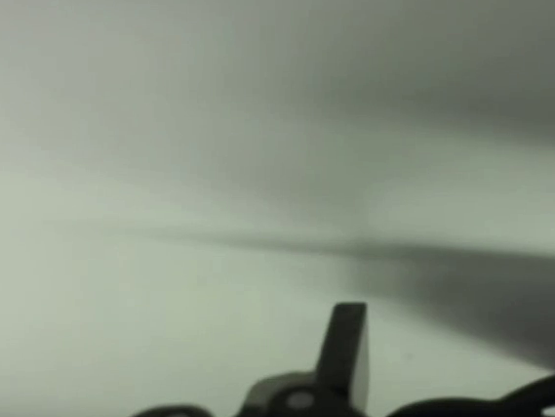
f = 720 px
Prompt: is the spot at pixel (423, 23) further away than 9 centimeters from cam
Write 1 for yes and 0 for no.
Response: 1

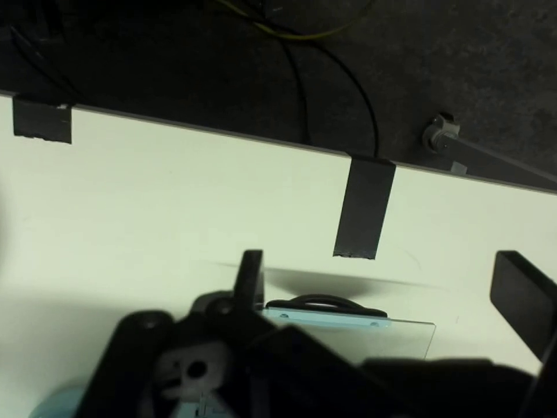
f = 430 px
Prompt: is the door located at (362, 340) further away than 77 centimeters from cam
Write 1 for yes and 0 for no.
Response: 0

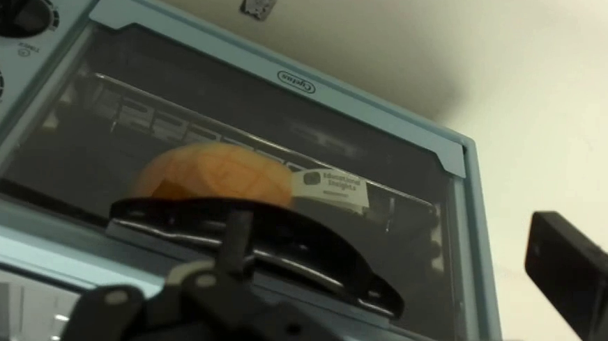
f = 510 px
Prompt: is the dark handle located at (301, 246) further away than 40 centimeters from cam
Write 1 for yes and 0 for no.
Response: 0

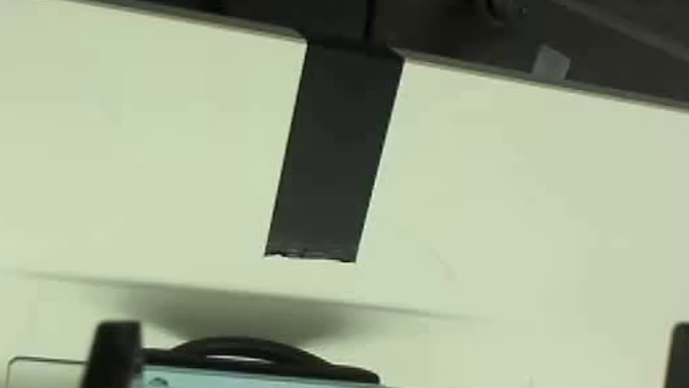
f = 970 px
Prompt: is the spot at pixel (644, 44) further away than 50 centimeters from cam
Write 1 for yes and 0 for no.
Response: 1

